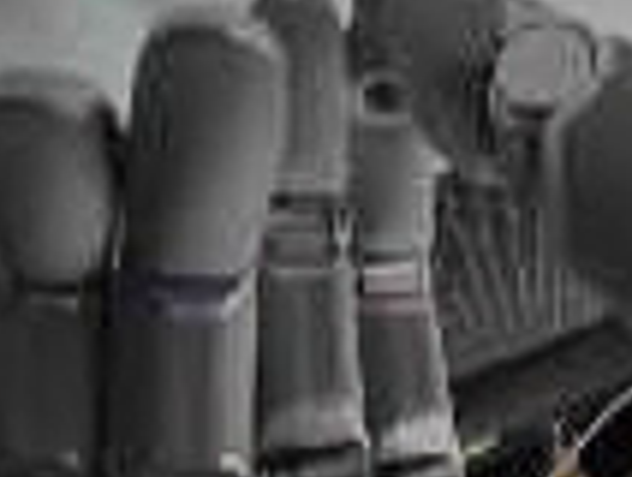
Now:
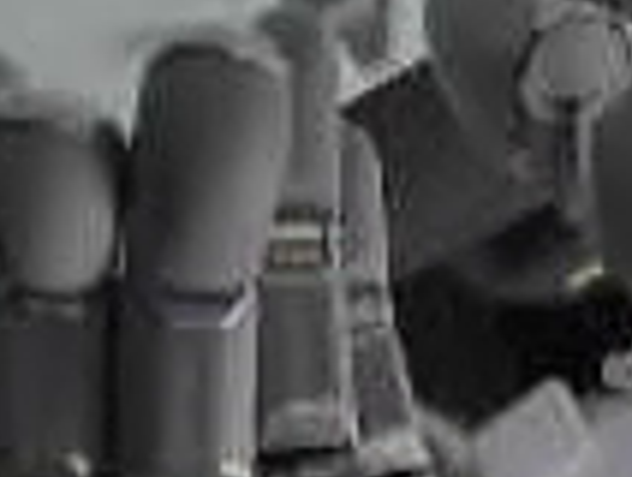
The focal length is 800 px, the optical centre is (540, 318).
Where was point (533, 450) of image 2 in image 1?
out of view
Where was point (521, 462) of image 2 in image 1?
out of view
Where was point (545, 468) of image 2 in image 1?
out of view
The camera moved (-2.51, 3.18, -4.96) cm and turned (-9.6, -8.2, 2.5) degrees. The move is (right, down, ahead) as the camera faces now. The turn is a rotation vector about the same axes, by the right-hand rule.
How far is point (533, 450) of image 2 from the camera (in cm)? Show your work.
Match in image 1: out of view, so can't triangulate
Depth by eye ≈ 31.7 cm
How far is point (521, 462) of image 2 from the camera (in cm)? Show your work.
Match in image 1: out of view, so can't triangulate
Depth by eye ≈ 31.6 cm
